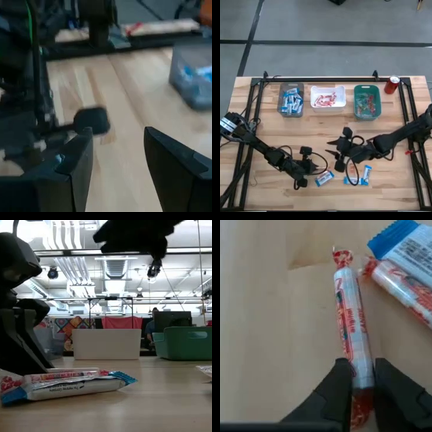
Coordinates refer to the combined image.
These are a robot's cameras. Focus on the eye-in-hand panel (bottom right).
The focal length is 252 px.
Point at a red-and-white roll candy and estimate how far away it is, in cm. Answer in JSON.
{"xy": [349, 317], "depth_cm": 11.3}
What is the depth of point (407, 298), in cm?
11.6
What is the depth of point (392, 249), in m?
0.130
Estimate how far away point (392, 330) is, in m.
0.119
